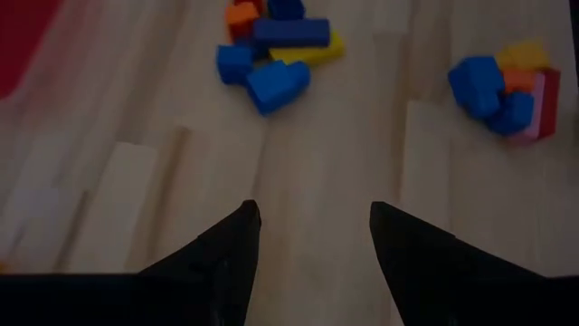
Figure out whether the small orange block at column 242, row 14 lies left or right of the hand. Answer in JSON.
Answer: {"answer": "left"}
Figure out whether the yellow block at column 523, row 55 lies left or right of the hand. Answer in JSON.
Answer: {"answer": "right"}
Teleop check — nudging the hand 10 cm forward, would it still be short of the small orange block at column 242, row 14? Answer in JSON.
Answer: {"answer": true}
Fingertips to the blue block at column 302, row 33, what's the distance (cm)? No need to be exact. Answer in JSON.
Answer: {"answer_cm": 23}
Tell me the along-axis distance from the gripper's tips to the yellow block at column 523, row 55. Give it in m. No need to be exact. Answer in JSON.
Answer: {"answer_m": 0.23}
